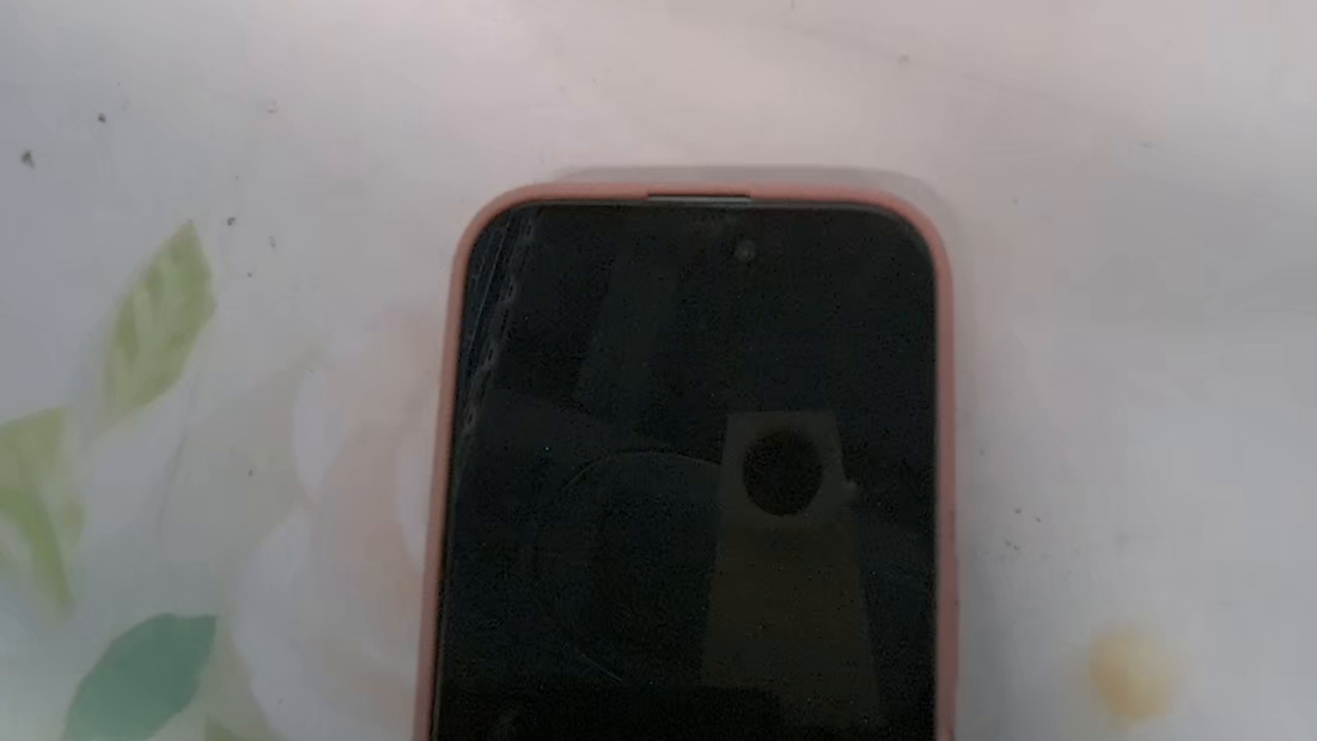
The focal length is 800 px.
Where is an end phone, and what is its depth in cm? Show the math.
Location: (690, 562)
Edges: (431, 588), (956, 598)
Size in the image = √((956 - 431)² + (598 - 588)²) = 525 px
True size ≈ 7.6 cm
Distance from the camera = focal length · true size / size in the image = 800 · 7.6 / 525 = 11.6 cm
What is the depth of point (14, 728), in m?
0.125
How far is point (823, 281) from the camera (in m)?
0.121
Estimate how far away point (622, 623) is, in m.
0.116
